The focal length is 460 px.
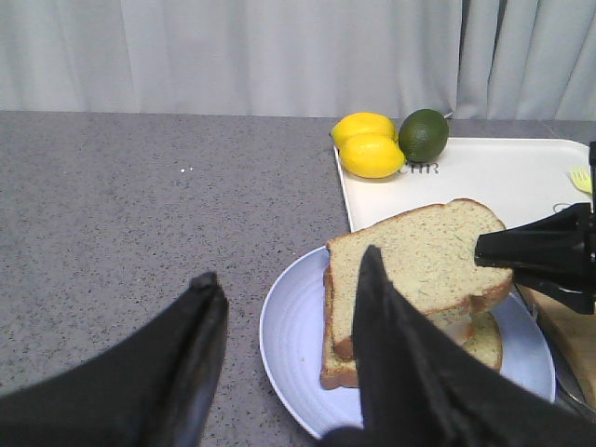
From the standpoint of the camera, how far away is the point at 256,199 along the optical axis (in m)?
0.556

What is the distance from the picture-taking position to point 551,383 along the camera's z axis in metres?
0.326

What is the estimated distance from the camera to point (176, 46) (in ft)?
2.221

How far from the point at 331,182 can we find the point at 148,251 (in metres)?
0.246

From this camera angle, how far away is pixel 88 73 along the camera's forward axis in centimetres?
69.6

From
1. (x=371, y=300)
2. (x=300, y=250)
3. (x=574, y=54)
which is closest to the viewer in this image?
(x=371, y=300)

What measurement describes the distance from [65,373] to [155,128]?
2.213 feet

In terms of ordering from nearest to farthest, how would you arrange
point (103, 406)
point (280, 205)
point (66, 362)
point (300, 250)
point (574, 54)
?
point (103, 406), point (66, 362), point (300, 250), point (280, 205), point (574, 54)

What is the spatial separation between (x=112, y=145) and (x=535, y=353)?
1.883 feet

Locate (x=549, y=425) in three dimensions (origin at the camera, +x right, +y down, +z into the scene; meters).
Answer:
(0.034, 0.030, 0.063)

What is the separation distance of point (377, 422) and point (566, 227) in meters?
0.263

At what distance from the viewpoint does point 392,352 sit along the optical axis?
0.305ft

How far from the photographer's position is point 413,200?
56.5 centimetres

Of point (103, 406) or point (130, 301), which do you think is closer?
point (103, 406)

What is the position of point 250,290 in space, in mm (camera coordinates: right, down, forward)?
(-46, 83, 433)

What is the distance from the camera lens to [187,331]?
3.37 inches

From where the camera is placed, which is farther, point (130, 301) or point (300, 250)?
point (300, 250)

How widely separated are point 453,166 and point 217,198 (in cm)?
32.7

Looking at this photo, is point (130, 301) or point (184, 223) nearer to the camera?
point (130, 301)

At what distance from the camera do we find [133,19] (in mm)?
650

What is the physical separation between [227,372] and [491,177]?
43.8 centimetres

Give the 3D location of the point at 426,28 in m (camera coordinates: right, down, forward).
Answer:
(0.191, -0.262, 0.689)

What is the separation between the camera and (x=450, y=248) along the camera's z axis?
343 mm
